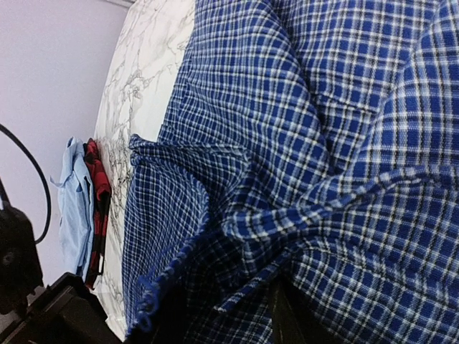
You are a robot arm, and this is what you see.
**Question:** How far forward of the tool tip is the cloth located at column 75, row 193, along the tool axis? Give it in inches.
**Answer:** 8.5 in more.

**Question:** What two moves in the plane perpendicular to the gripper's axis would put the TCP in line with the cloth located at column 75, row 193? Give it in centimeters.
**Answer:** Go 22.2 cm left and 8.5 cm down.

